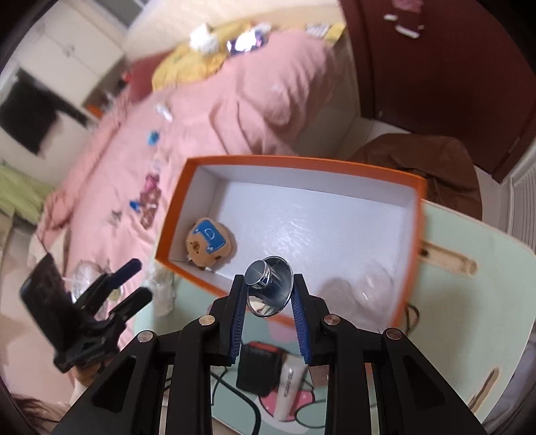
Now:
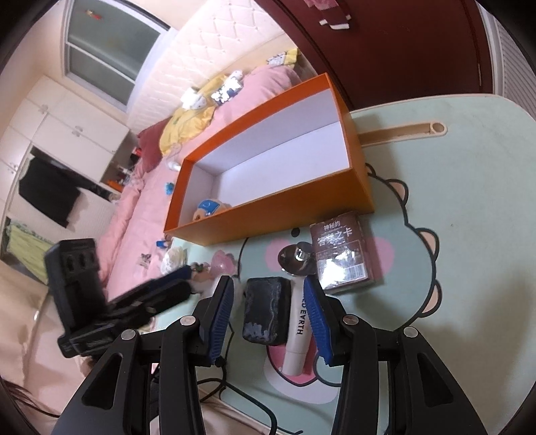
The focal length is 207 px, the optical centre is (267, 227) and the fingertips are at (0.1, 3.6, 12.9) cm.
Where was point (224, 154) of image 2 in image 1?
[240, 171]
